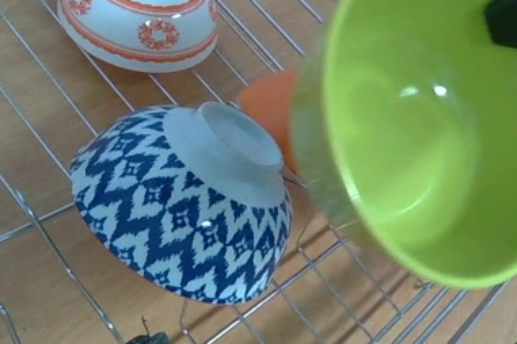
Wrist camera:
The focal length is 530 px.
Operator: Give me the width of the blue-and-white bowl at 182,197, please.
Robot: 10.3 cm
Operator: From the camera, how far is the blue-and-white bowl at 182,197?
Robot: 22.4 cm
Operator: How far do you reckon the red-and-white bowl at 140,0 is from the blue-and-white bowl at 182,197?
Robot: 19.2 cm
